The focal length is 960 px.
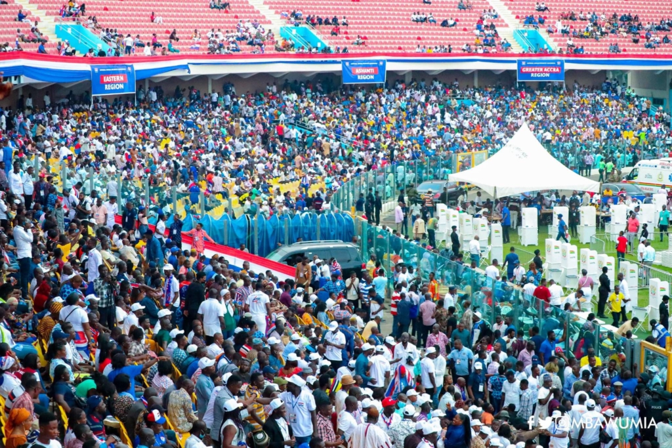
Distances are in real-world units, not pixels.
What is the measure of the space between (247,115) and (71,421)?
2918 cm

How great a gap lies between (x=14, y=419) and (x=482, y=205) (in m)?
21.0

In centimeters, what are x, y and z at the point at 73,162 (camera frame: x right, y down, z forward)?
(-720, -169, 2628)

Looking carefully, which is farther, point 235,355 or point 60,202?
point 60,202

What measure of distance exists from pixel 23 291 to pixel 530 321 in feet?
28.2

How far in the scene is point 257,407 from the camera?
10.8 metres

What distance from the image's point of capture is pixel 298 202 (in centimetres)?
2753

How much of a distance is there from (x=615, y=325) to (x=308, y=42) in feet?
87.5

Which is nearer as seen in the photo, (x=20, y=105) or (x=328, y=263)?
(x=328, y=263)

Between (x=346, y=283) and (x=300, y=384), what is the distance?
27.4 feet

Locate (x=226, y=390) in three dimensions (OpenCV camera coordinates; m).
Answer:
(-1.20, 1.83, 10.51)

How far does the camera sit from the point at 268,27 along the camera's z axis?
4275 cm

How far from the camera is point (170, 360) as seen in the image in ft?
38.7

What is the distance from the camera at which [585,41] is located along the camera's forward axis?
48.2 meters

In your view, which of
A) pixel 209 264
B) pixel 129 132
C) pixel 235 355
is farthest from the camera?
pixel 129 132

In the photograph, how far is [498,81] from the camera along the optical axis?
153ft

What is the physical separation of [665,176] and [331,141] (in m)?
12.5

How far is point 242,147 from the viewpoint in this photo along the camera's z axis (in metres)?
33.7

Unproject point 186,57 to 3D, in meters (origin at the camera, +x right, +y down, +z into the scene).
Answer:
(-5.83, -6.48, 37.31)

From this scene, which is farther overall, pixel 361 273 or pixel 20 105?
pixel 20 105

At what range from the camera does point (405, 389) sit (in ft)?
44.5

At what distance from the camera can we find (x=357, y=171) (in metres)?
34.2

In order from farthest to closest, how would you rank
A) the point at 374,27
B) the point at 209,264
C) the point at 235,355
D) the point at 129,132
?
the point at 374,27, the point at 129,132, the point at 209,264, the point at 235,355
